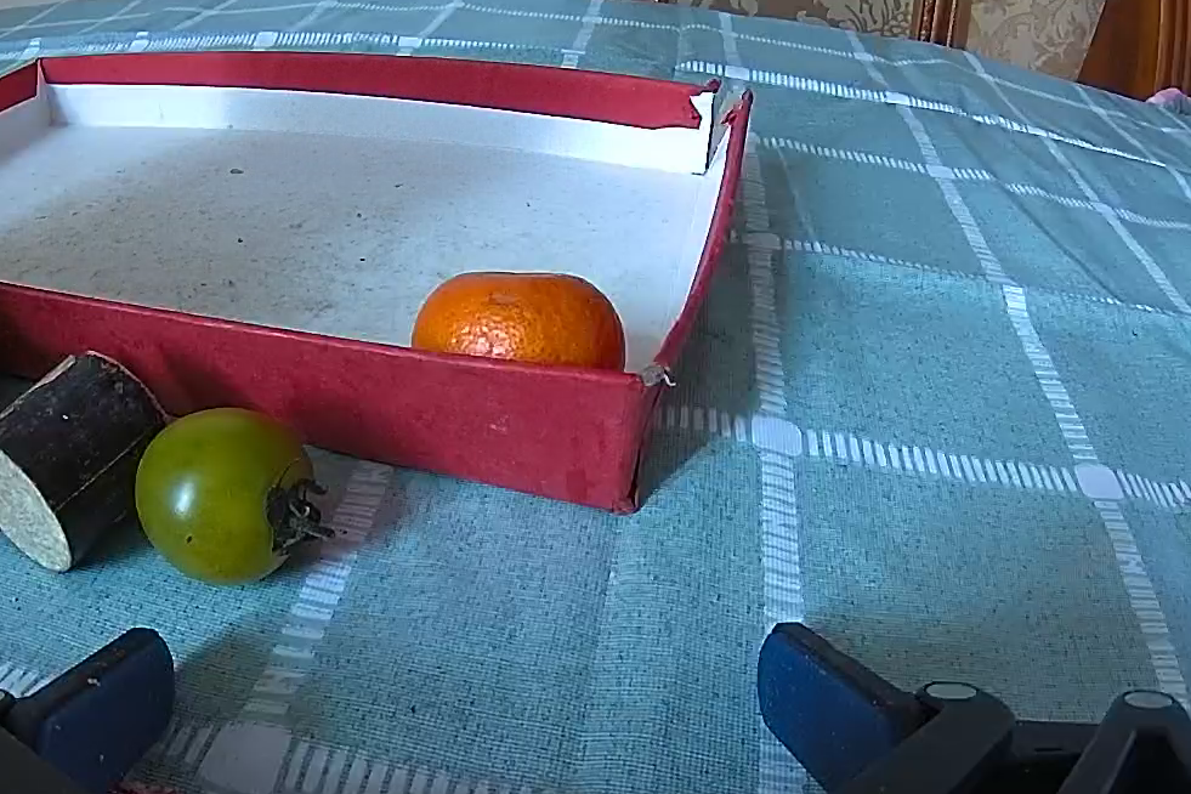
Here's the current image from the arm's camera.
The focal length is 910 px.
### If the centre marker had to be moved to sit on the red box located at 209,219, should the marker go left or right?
left

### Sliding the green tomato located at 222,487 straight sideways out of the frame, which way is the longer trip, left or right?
right

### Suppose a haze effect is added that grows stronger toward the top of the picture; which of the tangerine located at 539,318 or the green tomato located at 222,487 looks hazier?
the tangerine

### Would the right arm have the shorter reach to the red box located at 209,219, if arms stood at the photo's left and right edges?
no

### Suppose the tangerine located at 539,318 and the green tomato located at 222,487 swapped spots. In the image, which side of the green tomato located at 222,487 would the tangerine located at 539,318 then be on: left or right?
left

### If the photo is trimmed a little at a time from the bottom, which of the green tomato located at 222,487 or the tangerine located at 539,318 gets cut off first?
the green tomato

